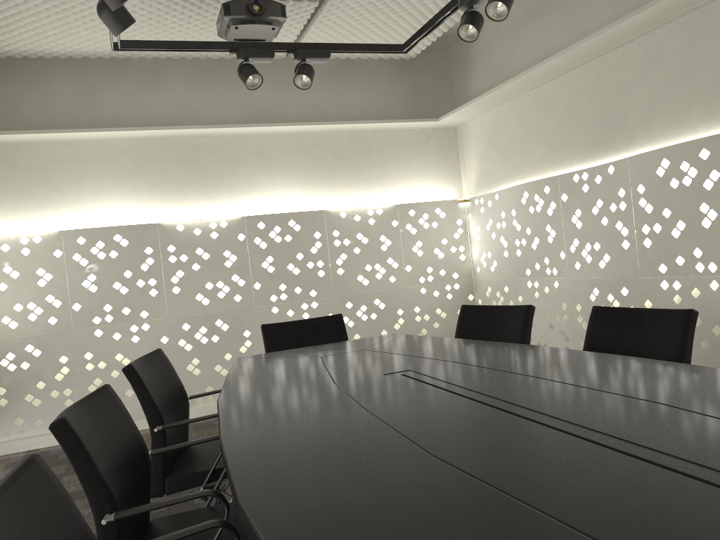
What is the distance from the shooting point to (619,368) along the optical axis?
5.46ft

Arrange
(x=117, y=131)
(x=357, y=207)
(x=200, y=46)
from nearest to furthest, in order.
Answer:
(x=200, y=46) < (x=117, y=131) < (x=357, y=207)

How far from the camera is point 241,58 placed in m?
2.94

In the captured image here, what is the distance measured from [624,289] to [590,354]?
189cm

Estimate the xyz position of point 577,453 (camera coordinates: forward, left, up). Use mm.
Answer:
(1049, -366, -308)

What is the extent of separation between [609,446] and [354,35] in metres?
3.61

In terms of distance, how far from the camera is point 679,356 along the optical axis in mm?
1908

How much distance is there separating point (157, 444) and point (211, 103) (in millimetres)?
3082

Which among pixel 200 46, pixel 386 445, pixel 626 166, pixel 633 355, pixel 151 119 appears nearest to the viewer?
pixel 386 445

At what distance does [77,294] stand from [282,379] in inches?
102

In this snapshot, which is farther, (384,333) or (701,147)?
(384,333)

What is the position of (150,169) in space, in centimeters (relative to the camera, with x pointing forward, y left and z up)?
(438, 147, 71)

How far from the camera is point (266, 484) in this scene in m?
1.06

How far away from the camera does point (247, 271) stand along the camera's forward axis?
14.6 ft

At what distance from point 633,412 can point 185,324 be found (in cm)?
366

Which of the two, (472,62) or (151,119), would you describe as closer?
(151,119)

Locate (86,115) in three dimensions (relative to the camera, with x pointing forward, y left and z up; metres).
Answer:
(4.25, 1.86, 1.05)

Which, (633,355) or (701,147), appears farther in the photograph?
(701,147)

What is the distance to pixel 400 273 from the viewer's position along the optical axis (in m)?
4.84

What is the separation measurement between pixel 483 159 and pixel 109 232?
2786 mm

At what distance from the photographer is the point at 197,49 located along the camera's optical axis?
289 centimetres

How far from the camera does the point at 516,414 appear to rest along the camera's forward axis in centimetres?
134

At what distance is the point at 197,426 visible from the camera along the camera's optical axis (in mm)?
4253
